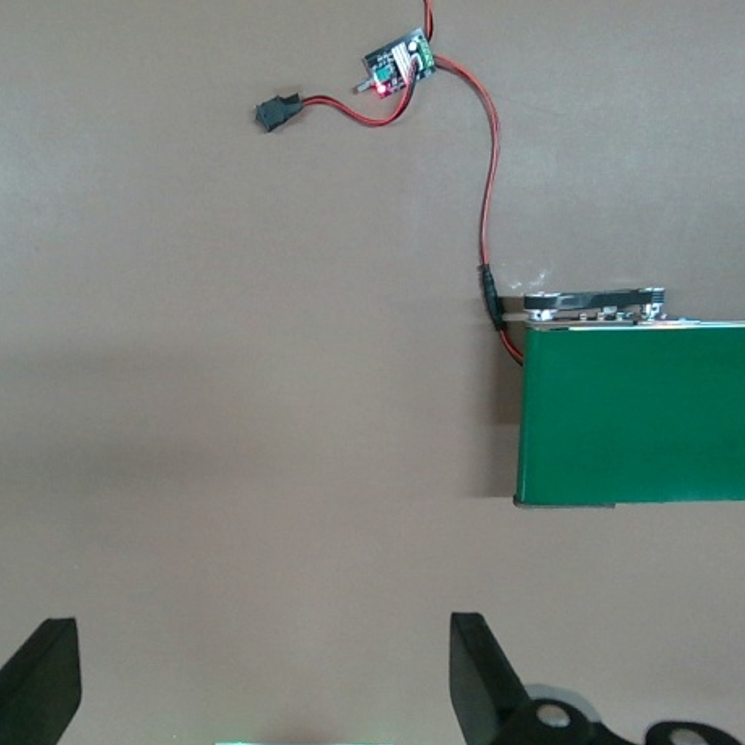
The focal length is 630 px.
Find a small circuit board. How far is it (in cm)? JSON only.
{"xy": [391, 65], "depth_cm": 50.5}
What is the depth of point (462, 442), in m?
0.588
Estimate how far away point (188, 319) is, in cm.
56.6
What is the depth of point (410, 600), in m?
0.629
